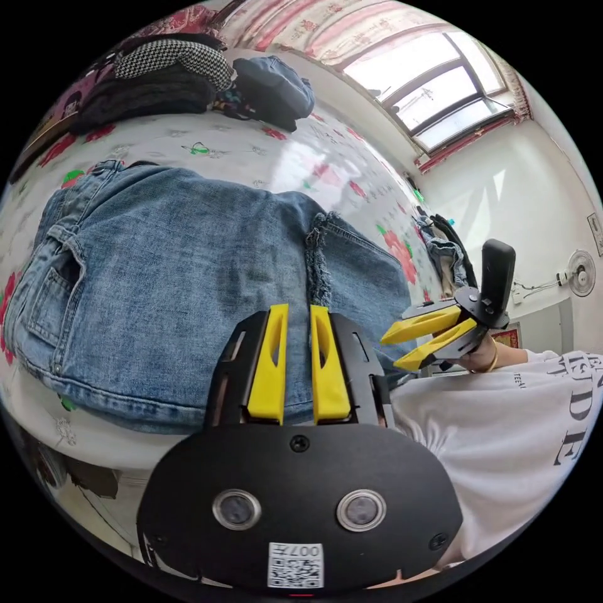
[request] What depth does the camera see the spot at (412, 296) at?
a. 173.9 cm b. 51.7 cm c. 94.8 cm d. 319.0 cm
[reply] b. 51.7 cm
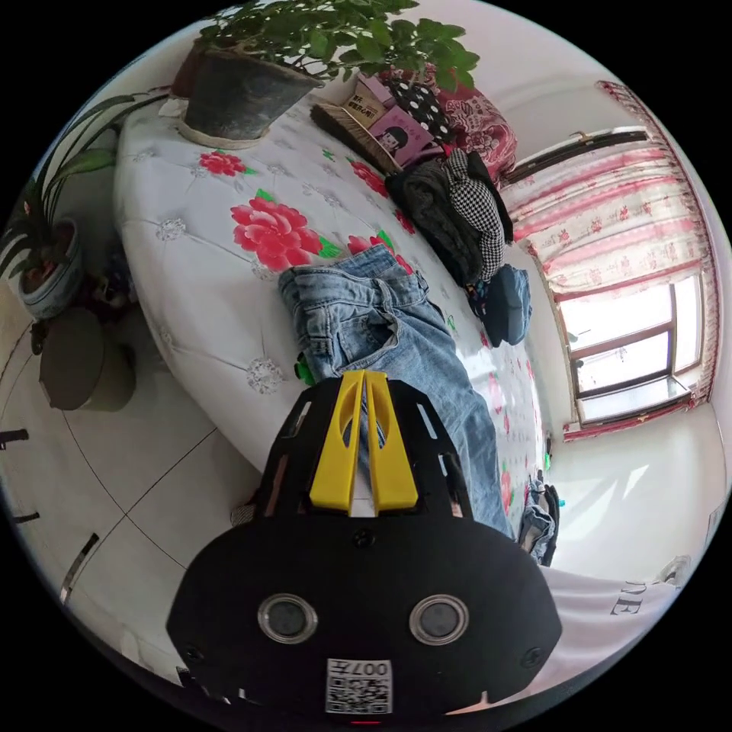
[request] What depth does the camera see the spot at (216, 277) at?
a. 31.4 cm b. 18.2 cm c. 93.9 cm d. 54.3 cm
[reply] b. 18.2 cm
